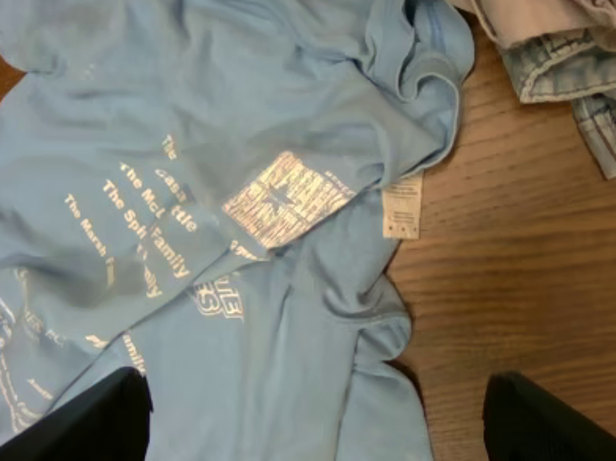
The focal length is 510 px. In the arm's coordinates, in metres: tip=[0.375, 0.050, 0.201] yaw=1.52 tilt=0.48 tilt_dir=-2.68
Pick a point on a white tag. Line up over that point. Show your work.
White tag: pixel (402, 195)
Where the gripper would land: (406, 266)
Offset right in the image ≈ -0.003 m
Offset up in the image ≈ 0.041 m
Image right, in the arm's axes = (cos(yaw), sin(yaw)) = (cos(1.52), sin(1.52)) = (0.051, 0.999)
Image up, in the arm's axes = (-sin(yaw), cos(yaw)) = (-0.999, 0.051)
Move = offset right × image right + offset up × image up = -0.003 × (0.051, 0.999) + 0.041 × (-0.999, 0.051) = (-0.041, -0.001) m
New position = tip + move = (0.375, 0.050) + (-0.041, -0.001) = (0.334, 0.049) m
Length of the move = √((-0.041)² + (-0.001)²) = 0.041 m
Lined up before the move (within 0.02 m)? 0.041 ≥ 0.02, so no
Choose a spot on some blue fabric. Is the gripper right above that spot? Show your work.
Blue fabric: pixel (142, 233)
Where the gripper would land: (406, 266)
Offset right in the image ≈ -0.176 m
Offset up in the image ≈ 0.015 m
Image right, in the arm's axes = (cos(yaw), sin(yaw)) = (cos(1.52), sin(1.52)) = (0.051, 0.999)
Image up, in the arm's axes = (-sin(yaw), cos(yaw)) = (-0.999, 0.051)
Move = offset right × image right + offset up × image up = -0.176 × (0.051, 0.999) + 0.015 × (-0.999, 0.051) = (-0.024, -0.175) m
New position = tip + move = (0.375, 0.050) + (-0.024, -0.175) = (0.351, -0.125) m
Length of the move = √((-0.024)² + (-0.175)²) = 0.177 m
Lined up (within 0.02 m)? 0.177 ≥ 0.02, so no
